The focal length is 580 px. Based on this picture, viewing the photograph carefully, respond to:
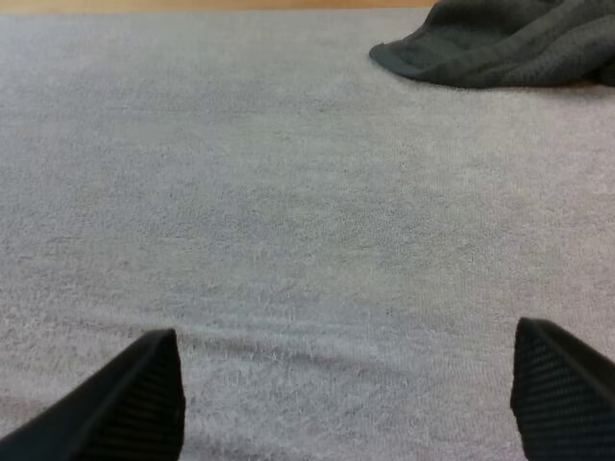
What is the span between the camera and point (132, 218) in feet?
1.554

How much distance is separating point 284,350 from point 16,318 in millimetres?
197

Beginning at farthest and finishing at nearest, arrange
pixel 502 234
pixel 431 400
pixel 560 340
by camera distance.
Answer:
pixel 502 234 → pixel 431 400 → pixel 560 340

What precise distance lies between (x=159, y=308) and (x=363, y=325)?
0.142 meters

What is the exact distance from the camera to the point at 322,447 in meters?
0.330

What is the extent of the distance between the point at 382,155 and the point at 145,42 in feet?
1.106

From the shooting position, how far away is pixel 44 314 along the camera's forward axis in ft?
1.367

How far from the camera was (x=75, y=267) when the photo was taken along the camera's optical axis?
444 mm

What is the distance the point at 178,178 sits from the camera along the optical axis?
1.647 ft

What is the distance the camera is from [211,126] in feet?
1.790

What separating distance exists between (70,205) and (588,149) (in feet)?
1.393

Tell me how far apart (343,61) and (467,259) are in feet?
0.918

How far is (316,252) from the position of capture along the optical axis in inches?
16.84

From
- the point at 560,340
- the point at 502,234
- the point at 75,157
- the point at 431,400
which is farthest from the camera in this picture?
the point at 75,157

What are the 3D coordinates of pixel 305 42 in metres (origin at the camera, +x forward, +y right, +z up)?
(0.627, -0.010, 0.210)

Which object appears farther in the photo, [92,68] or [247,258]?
[92,68]

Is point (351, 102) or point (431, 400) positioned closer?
point (431, 400)

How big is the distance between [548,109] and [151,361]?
0.488 metres

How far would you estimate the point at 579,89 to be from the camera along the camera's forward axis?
521mm

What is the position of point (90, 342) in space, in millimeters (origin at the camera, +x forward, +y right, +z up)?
(396, -150, -69)

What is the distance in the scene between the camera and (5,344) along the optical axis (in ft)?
1.323

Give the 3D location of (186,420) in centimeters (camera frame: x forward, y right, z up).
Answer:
(35.0, -7.6, -10.7)

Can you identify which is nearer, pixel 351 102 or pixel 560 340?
pixel 560 340
